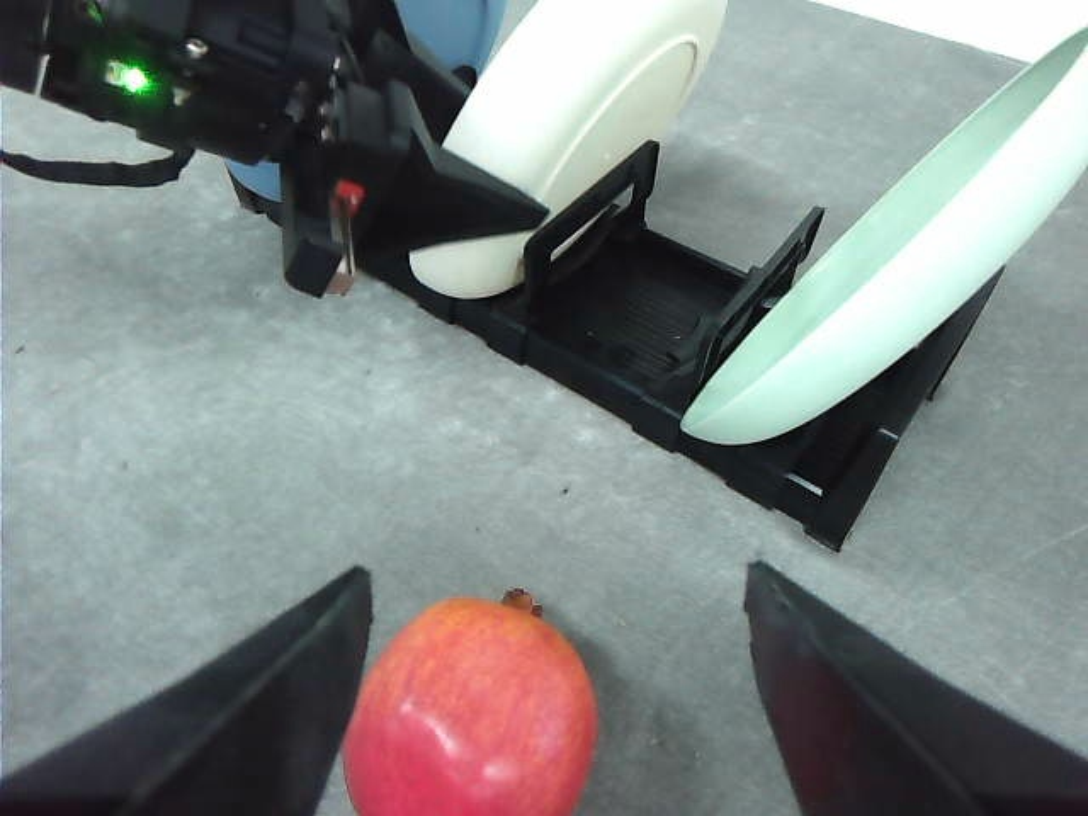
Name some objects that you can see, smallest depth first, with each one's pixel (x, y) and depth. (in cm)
1. white plate: [934, 240]; 20.8 cm
2. red pomegranate: [476, 708]; 21.9 cm
3. white plate: [578, 85]; 27.4 cm

